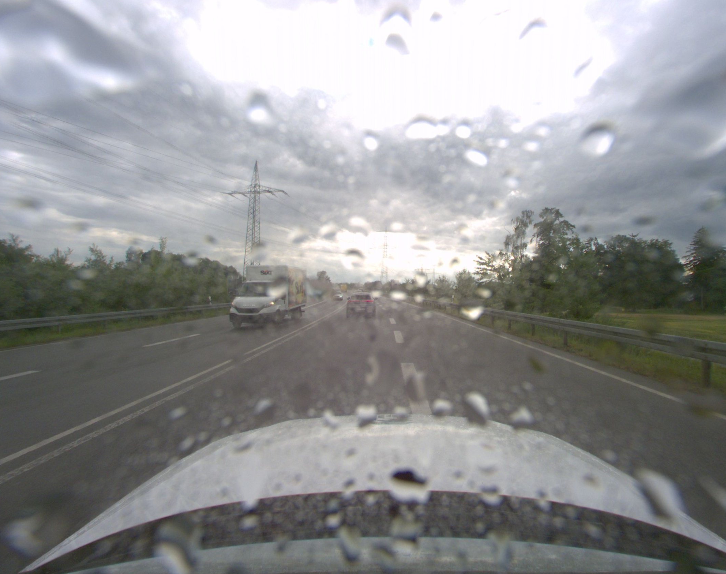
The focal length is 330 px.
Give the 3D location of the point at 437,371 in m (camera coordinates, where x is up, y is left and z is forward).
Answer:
(-1.58, -1.43, 6.16)

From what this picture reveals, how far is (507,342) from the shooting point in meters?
9.35

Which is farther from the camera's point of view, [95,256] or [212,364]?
[95,256]

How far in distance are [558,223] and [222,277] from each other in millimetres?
50580

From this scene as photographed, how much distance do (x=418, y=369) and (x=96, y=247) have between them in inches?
1001

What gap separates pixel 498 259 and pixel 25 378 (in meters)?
28.8

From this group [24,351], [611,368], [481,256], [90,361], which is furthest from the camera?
[481,256]

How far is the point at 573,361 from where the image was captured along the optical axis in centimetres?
670

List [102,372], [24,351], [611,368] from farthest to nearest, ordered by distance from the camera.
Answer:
[24,351] → [102,372] → [611,368]

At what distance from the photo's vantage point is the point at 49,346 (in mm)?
11045

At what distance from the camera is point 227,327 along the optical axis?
15.6 metres

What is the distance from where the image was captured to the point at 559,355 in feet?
24.0

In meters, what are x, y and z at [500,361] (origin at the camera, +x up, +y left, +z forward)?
(-1.59, -2.99, 6.96)

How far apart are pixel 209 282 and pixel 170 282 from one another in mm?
3922

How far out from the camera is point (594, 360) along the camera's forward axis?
668 cm

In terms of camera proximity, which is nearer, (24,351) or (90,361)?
(90,361)

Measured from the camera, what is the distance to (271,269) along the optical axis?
18013 millimetres

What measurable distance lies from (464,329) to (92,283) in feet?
72.2

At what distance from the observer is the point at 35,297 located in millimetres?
16107

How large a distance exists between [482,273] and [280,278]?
18008 mm

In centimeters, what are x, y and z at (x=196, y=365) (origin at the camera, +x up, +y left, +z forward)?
(-165, 349, 720)

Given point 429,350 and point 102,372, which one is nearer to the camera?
point 102,372

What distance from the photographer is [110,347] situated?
10.4 metres
